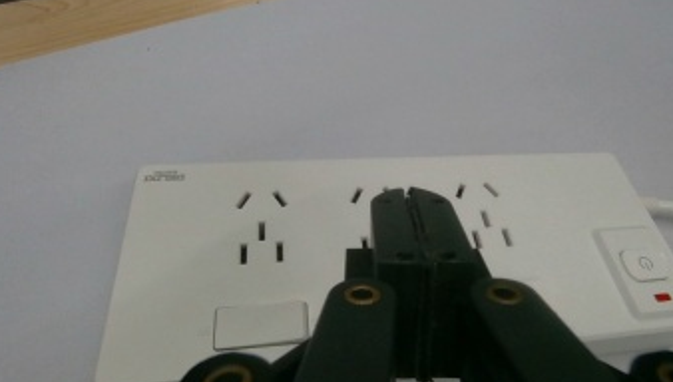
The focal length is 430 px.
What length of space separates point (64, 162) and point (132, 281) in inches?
3.63

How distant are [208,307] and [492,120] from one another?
0.181m

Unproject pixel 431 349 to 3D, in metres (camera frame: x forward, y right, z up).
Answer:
(0.080, 0.018, -0.030)

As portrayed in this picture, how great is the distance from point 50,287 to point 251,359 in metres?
0.145

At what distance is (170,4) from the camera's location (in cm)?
32.0

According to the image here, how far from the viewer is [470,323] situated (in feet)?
0.236

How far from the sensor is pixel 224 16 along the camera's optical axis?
280 mm

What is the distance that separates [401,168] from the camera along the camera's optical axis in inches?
7.20

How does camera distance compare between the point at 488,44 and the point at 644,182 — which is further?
the point at 488,44

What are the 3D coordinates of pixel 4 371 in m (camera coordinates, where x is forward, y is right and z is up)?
(0.151, -0.112, -0.061)

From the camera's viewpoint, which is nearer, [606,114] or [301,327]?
[301,327]

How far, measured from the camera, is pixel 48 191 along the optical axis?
19.5 centimetres

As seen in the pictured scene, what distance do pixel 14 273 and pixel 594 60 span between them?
34.0cm

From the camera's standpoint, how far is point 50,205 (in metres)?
0.191

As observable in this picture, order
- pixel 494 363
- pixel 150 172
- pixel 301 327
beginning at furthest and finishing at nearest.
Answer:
pixel 150 172 > pixel 301 327 > pixel 494 363

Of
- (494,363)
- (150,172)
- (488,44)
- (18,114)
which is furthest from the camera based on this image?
(488,44)

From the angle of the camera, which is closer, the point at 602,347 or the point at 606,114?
the point at 602,347

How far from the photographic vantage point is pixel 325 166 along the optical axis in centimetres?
18.1

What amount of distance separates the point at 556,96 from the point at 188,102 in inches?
8.44

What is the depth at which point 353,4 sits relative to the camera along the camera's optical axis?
0.300 m

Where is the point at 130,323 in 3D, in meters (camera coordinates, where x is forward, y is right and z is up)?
(0.139, -0.065, -0.042)

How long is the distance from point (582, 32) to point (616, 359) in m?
0.238

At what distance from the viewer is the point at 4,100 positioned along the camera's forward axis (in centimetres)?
22.6
